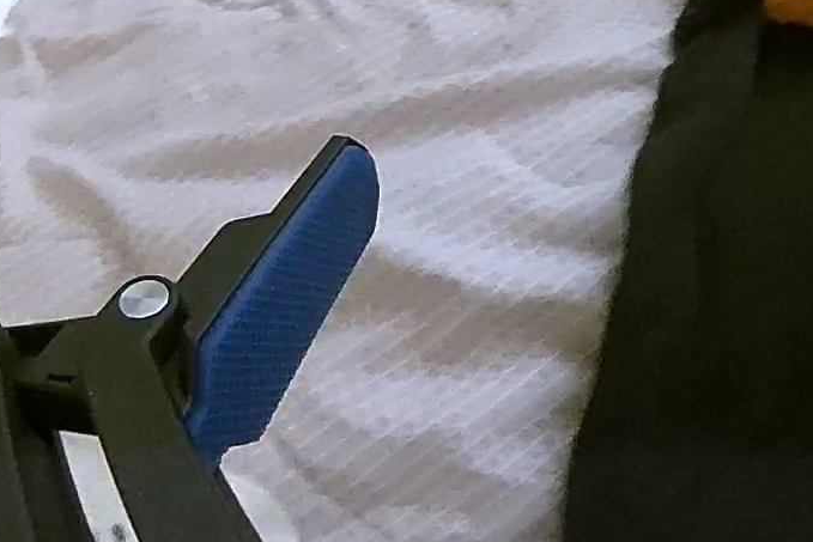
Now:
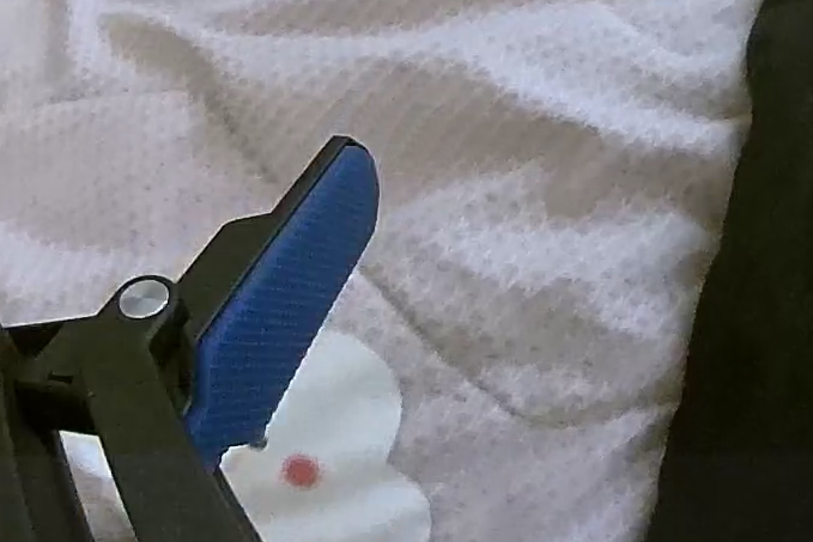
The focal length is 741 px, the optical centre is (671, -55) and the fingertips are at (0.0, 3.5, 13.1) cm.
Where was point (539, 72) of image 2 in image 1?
[411, 219]
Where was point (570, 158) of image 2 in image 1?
[438, 310]
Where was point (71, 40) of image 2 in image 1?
[0, 184]
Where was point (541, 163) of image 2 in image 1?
[412, 314]
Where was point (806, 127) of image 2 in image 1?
[680, 265]
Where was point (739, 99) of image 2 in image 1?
[619, 233]
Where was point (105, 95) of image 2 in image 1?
[31, 241]
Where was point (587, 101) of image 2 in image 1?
[457, 247]
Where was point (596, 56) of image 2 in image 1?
[470, 198]
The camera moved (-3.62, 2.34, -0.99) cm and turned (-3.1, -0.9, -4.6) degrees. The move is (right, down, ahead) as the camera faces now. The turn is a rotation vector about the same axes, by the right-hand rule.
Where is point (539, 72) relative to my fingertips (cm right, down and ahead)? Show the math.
In image 1: (411, 219)
Lens distortion: too large to triangulate
Depth ≈ 18.8 cm
Right of the camera = (x - centre x) · depth / focal length = (539 - 671) · 18.8 / 741 = -3.3 cm
Down from the camera = (y - centre y) · depth / focal length = (72 - (-55)) · 18.8 / 741 = 3.2 cm
From the fingertips = (right, down, depth) - fingertips = (-3.3, 3.2, 18.8) - (0.0, 3.5, 13.1) = (-3.3, -0.3, 5.7) cm
If I closed now, would that point be between the fingertips? no
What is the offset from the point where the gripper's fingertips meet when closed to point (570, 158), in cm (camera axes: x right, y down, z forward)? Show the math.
In image 1: (438, 310)
Lens distortion: too large to triangulate
Depth ≈ 17.3 cm
Right of the camera ≈ -2.4 cm
Down from the camera ≈ 5.2 cm
From the fingertips = (right, down, depth) - fingertips = (-2.4, 5.2, 17.3) - (0.0, 3.5, 13.1) = (-2.4, 1.7, 4.2) cm
If I closed now, would that point be between the fingertips? no
